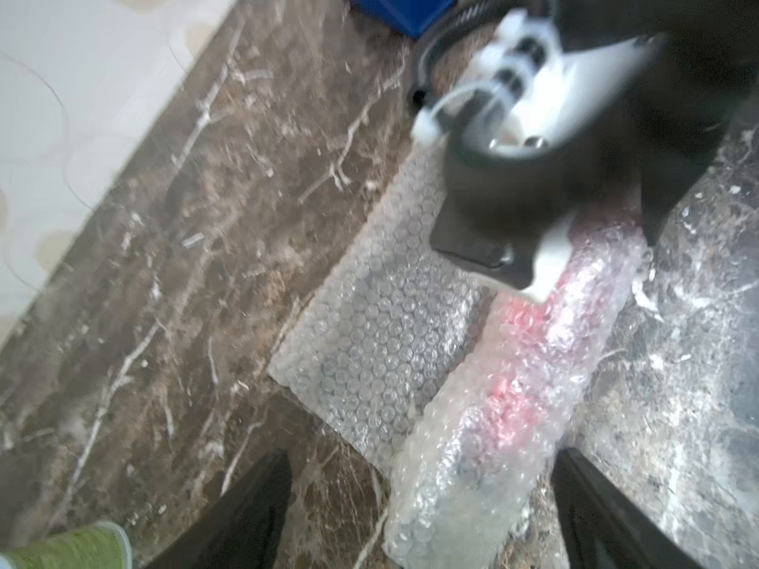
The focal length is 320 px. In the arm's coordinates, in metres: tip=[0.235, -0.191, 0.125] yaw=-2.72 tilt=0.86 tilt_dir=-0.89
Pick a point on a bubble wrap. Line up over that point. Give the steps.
Bubble wrap: pixel (378, 334)
Where the gripper would land: (460, 444)
Gap right in the image ≈ -0.067 m
Gap up in the image ≈ 0.064 m
Image right, in the arm's axes = (cos(yaw), sin(yaw)) = (cos(-2.72), sin(-2.72)) = (-0.912, -0.409)
Image up, in the arm's axes = (-sin(yaw), cos(yaw)) = (0.409, -0.912)
Move = gap right · image right + gap up · image up = -0.067 · (-0.912, -0.409) + 0.064 · (0.409, -0.912) = (0.087, -0.031) m
New position = tip + move = (0.235, -0.191) + (0.087, -0.031) = (0.322, -0.222) m
Length of the move = √(0.087² + (-0.031)²) = 0.092 m
Lined up already (within 0.02 m)? 0.092 ≥ 0.02, so no
